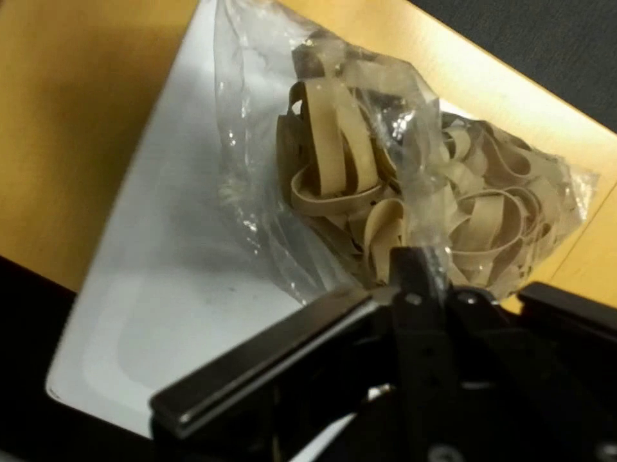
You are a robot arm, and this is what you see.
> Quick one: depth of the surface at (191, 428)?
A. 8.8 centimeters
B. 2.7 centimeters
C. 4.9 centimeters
A
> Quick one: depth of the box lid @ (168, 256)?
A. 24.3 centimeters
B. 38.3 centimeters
B
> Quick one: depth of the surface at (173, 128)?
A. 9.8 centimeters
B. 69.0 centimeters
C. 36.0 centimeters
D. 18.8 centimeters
C
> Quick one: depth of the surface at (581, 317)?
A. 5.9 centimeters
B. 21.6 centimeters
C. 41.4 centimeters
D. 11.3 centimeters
D
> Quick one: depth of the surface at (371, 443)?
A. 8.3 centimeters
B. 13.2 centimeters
A
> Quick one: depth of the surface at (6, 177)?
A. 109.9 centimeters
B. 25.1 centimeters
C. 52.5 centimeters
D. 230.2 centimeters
C
